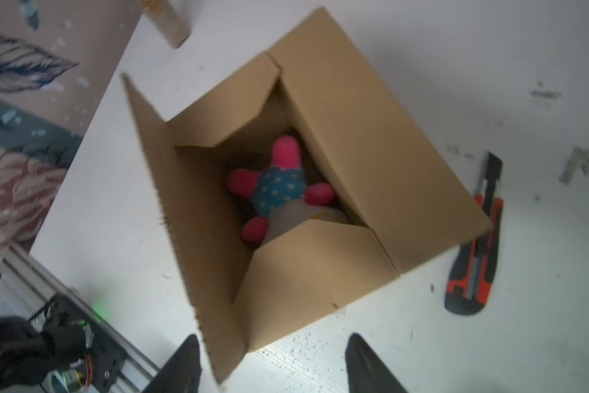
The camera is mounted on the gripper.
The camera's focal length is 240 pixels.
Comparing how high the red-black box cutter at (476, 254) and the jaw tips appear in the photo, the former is higher.
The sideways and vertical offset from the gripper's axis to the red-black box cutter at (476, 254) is 0.243 meters to the right and 0.085 meters down.
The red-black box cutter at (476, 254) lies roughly 0.306 meters from the fingertips.
